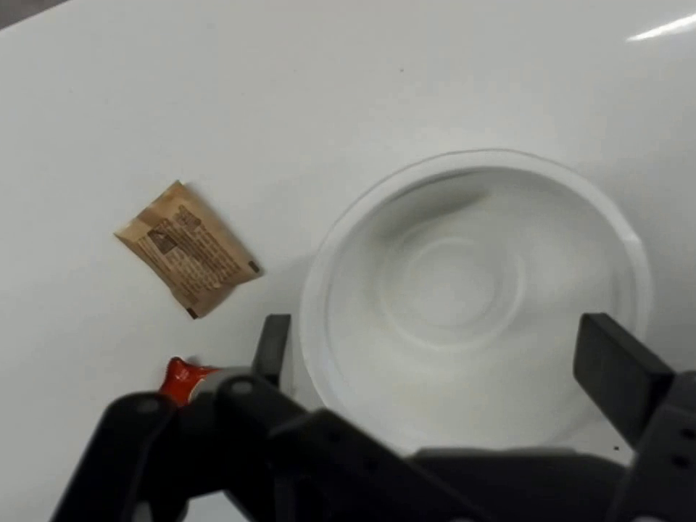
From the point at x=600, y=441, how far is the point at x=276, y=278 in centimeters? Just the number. 22
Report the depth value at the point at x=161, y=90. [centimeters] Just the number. 25
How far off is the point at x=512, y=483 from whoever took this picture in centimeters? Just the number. 9
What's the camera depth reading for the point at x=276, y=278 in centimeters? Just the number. 29
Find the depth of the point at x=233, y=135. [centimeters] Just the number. 26
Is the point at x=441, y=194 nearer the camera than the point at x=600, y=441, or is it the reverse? point at x=441, y=194
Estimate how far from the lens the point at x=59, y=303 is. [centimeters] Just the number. 29
